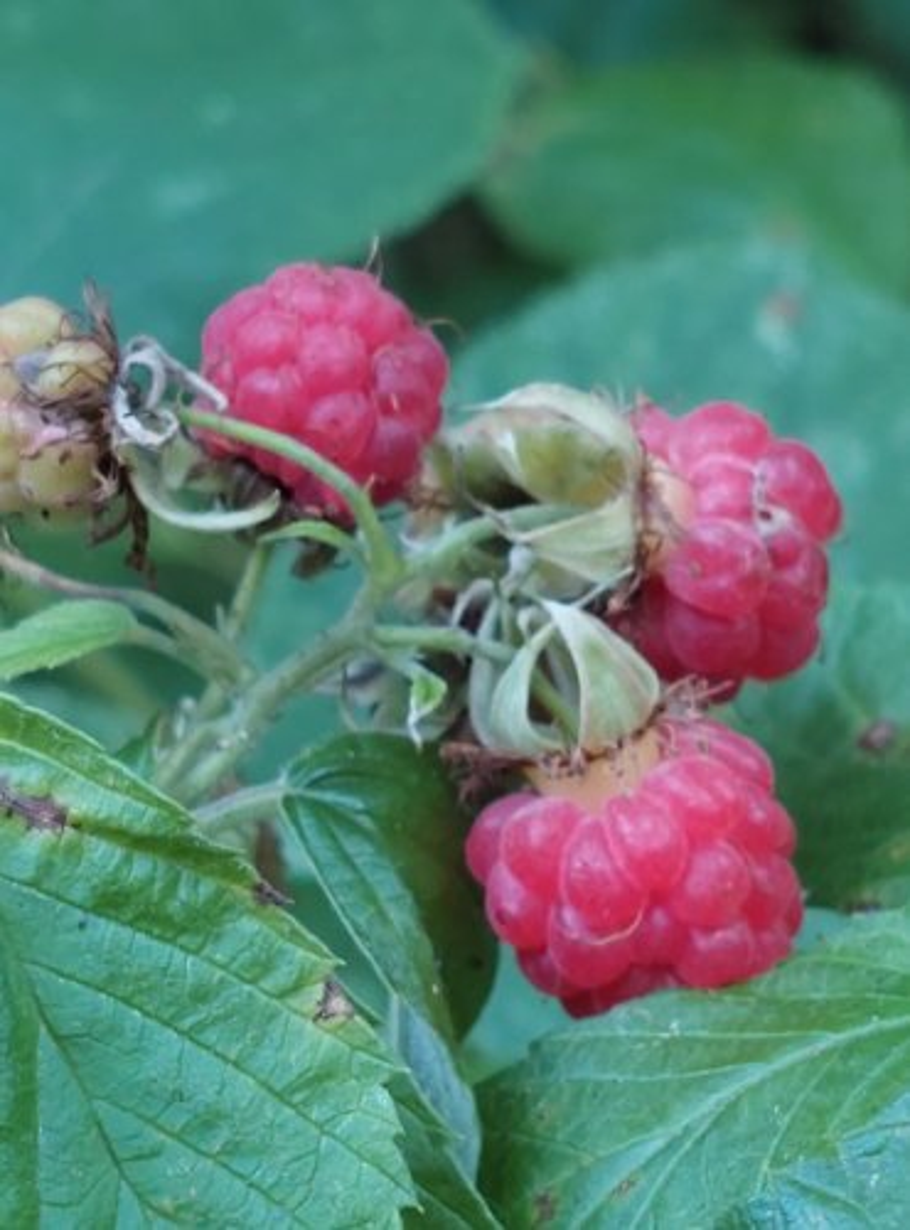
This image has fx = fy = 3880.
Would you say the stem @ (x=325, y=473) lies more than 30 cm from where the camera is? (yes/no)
no
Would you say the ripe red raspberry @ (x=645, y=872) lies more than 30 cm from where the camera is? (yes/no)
no
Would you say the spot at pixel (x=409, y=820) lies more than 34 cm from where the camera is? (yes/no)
no
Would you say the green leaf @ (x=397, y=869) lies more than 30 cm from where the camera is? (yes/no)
no
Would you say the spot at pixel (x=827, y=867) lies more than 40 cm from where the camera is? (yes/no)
no
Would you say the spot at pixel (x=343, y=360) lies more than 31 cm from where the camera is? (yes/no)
no
